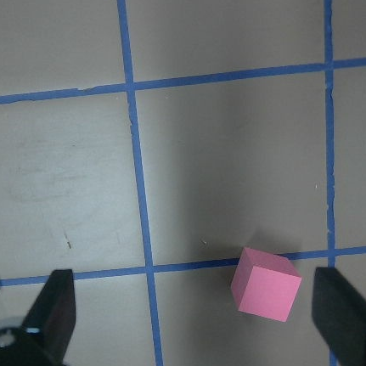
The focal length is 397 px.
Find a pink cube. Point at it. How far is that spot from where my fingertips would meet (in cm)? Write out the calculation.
Where the fingertips would meet: pixel (193, 276), depth ≈ 15.9 cm
Pink cube: pixel (266, 283), depth ≈ 45.6 cm
Forward = object depth - fingertip depth = 45.6 - 15.9 = 29.7 cm
Right of the fingertips ≈ 10.5 cm
Down from the fingertips ≈ 8.1 cm
Total distance = √(forward² + right² + down²) = √(29.7² + 10.5² + 8.1²) = 32.5 cm
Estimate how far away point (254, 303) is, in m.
0.46
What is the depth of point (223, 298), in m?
0.53
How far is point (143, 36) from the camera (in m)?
0.46
